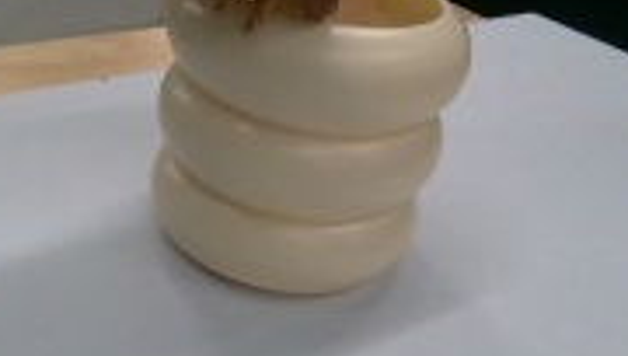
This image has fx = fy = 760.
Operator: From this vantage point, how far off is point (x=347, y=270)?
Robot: Looks like 27.2 cm.
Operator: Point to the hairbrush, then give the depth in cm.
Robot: I can't spot any hairbrush.
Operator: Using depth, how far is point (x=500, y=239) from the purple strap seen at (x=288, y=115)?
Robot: I can't see the purple strap here.
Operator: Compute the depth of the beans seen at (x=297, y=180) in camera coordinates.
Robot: No beans in view, so I can't say.
